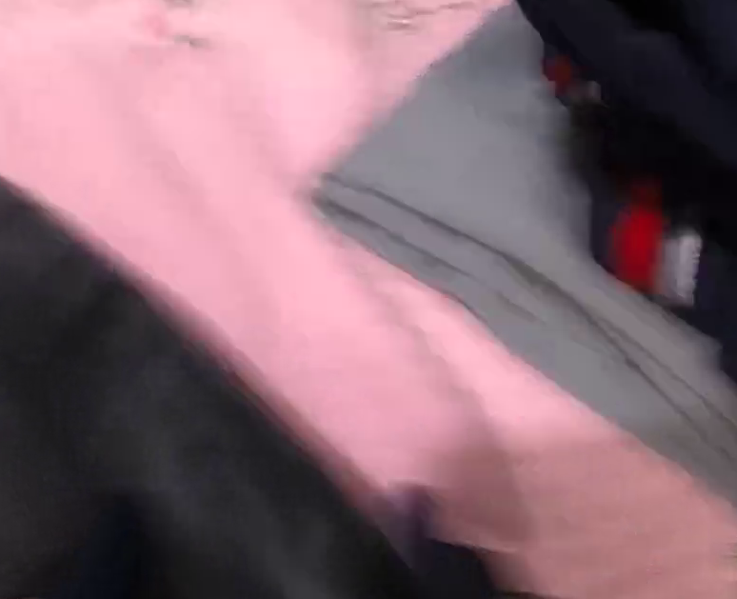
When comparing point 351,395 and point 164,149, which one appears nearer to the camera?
point 351,395

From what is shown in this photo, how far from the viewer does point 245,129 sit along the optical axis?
178 millimetres

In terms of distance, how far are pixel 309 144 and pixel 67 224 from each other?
0.077 m

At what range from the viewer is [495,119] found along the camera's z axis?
169mm

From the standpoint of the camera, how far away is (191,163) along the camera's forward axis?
0.554ft

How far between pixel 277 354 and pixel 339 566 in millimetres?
52

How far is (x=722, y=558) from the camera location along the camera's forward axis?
121mm

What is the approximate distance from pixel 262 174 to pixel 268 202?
1.1 cm

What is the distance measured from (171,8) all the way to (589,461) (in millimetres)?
230

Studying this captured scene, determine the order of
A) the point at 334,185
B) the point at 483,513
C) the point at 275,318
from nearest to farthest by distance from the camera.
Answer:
the point at 483,513 < the point at 275,318 < the point at 334,185

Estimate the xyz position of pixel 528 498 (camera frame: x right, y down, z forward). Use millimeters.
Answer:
(38, 44, 125)

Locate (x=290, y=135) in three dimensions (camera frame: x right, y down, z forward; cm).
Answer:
(-2.3, -5.2, 17.8)

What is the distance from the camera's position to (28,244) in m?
0.145

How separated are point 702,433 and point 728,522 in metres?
0.026

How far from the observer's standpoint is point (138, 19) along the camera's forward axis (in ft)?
0.703

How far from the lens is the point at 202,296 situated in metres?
0.144

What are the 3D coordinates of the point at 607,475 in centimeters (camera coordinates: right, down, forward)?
(6.0, 4.1, 13.0)

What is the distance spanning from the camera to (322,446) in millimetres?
127

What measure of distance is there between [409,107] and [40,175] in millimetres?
119

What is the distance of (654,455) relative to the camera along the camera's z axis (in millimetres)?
134

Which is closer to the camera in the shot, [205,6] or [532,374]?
[532,374]

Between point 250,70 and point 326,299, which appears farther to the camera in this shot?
point 250,70

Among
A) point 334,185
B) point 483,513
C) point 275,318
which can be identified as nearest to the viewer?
point 483,513
